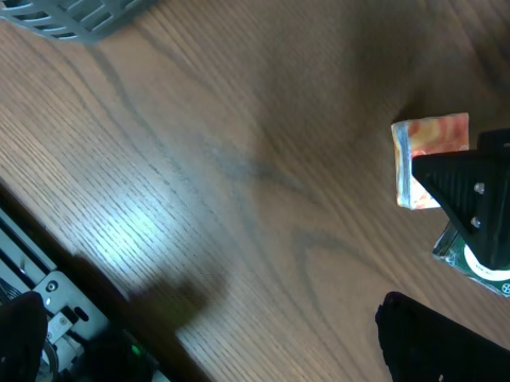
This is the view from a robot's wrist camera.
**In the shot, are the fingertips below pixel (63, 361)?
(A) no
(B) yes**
A

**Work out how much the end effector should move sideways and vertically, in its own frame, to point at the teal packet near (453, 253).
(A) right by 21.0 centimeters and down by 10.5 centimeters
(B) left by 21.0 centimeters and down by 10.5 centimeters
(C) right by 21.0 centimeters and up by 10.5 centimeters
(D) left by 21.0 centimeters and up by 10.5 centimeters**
A

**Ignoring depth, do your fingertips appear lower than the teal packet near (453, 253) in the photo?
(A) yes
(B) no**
A

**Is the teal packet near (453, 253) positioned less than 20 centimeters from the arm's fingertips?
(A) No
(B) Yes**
A

